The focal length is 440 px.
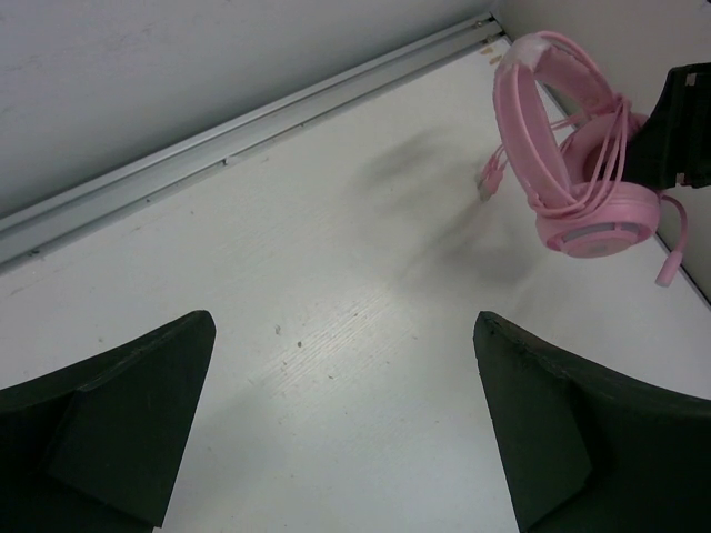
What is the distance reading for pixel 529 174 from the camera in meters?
0.375

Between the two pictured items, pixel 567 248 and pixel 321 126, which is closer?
pixel 567 248

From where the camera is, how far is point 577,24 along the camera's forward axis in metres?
0.650

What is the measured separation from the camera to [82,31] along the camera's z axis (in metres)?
0.327

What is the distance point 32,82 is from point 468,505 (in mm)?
557

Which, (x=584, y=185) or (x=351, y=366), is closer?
(x=584, y=185)

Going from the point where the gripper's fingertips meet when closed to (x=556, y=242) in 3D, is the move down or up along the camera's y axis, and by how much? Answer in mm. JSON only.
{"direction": "up", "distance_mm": 45}

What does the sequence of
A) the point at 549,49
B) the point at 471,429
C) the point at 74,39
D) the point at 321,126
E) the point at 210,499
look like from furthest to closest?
the point at 321,126 → the point at 471,429 → the point at 210,499 → the point at 549,49 → the point at 74,39

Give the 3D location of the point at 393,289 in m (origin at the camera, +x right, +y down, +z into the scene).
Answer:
(0.041, 0.020, 0.502)

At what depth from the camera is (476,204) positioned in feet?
1.868

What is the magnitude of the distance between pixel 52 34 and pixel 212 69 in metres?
0.156

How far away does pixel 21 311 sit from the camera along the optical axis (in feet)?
1.277

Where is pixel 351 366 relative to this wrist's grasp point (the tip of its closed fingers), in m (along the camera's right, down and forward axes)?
(-0.002, 0.084, 0.313)

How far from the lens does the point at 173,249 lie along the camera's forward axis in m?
0.443

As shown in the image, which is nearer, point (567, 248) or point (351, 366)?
point (567, 248)

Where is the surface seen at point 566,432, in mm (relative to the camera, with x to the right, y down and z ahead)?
(40, 31, 84)

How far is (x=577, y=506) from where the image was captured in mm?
81

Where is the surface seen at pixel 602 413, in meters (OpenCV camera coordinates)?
(0.040, 0.023, 0.071)

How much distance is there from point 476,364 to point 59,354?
0.425m

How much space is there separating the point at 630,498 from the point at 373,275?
1.423 feet

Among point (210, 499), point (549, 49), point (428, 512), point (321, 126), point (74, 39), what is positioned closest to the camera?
point (74, 39)

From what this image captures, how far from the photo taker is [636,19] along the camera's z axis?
589mm

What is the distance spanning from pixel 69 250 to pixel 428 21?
0.562m

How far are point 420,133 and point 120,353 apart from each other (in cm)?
53.2

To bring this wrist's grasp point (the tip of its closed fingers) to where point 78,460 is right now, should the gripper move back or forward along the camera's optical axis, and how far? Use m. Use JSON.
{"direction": "back", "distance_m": 0.069}

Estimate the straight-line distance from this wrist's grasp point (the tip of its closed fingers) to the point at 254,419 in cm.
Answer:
31.5

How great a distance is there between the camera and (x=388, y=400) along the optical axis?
0.464m
